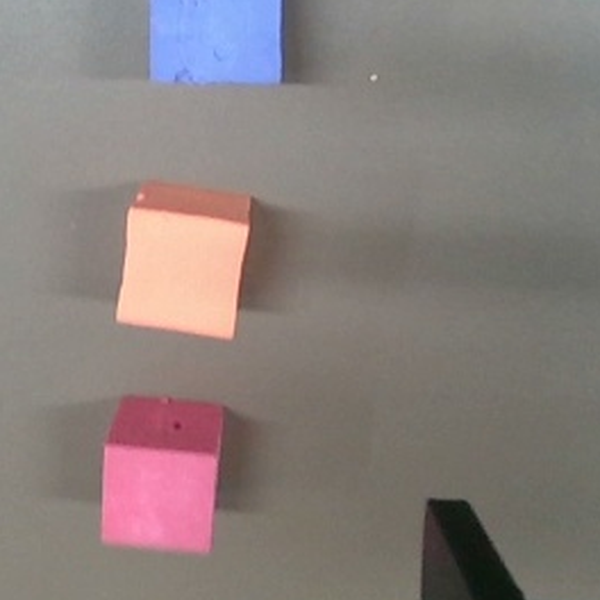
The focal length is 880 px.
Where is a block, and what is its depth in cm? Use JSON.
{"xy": [217, 3], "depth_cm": 40.7}
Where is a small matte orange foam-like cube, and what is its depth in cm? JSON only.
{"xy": [185, 230], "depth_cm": 42.9}
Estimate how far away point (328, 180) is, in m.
0.483
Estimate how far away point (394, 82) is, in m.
0.468
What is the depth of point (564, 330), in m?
0.495
